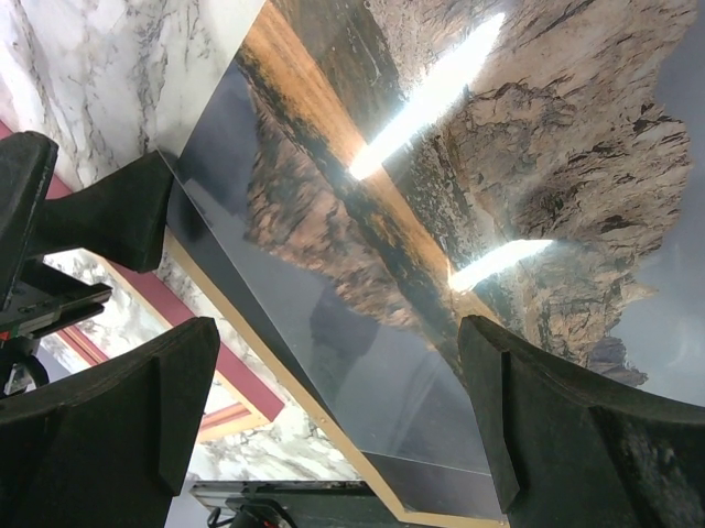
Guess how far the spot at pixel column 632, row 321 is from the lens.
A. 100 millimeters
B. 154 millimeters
B

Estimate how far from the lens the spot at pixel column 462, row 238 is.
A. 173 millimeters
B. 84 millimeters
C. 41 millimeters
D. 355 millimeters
A

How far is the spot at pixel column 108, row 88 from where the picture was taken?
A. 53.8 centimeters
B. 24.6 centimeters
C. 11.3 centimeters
B

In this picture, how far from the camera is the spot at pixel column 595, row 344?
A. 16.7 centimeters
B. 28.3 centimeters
A

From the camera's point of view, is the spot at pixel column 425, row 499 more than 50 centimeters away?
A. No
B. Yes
A

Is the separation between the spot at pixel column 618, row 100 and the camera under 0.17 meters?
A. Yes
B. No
A

